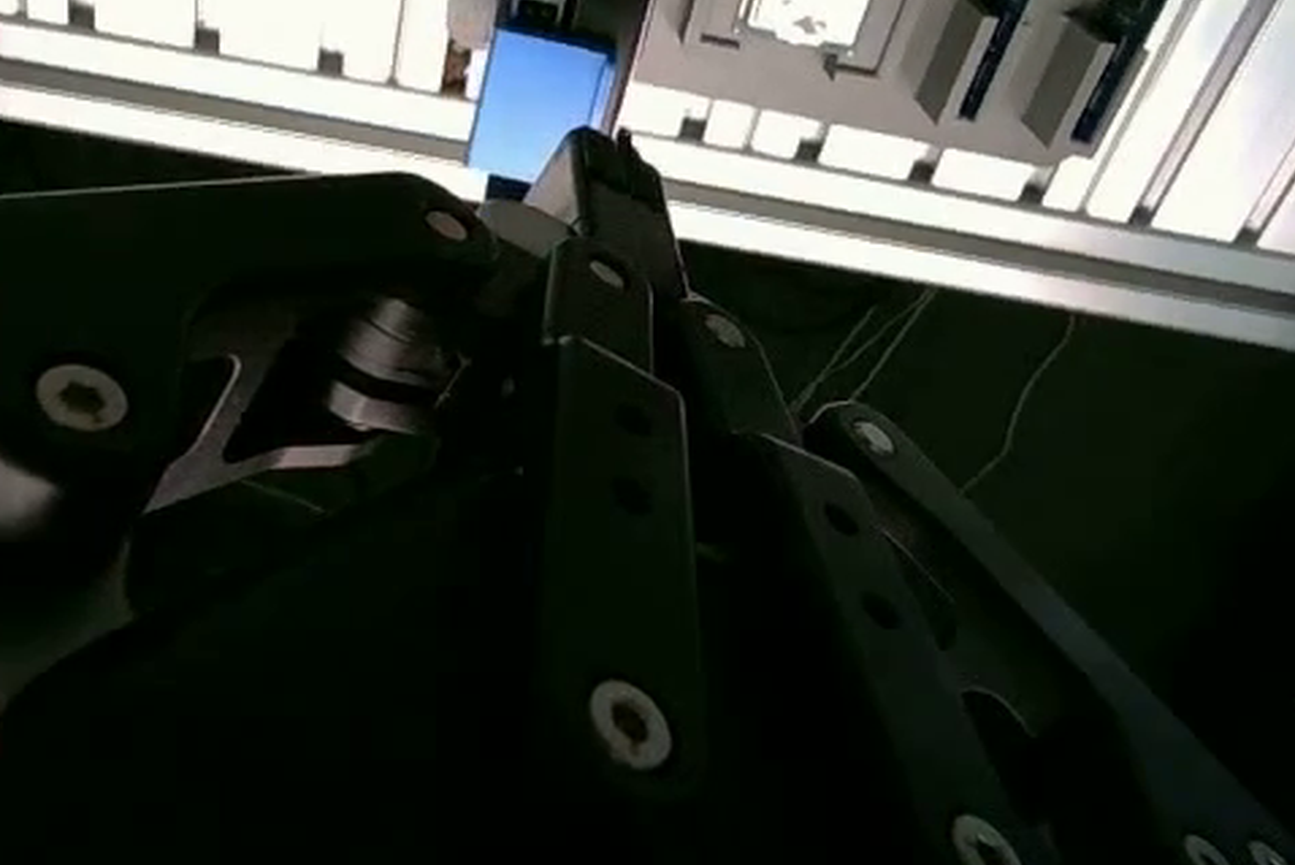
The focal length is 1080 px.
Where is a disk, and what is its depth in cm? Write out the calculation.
Location: (540, 98)
Edges: (523, 180), (560, 30)
Size in the image = sqrt((560 - 523)^2 + (180 - 30)^2) = 154 px
True size: about 2.7 cm
Depth = focal length * true size / size in the image = 1080 * 2.7 / 154 = 18.9 cm
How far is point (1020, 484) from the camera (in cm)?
154.8
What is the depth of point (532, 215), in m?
0.144
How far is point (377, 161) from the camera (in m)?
0.361
